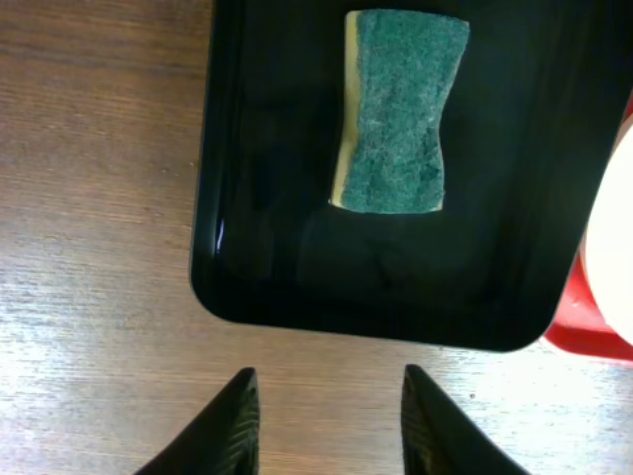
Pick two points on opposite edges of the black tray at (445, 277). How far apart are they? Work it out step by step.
Actual size: about 18.9 cm
Edges: (203, 142), (600, 177)
Apparent size = sqrt((600 - 203)^2 + (177 - 142)^2) = 399 px
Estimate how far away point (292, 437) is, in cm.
28.5
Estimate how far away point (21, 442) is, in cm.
27.1
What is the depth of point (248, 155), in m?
0.226
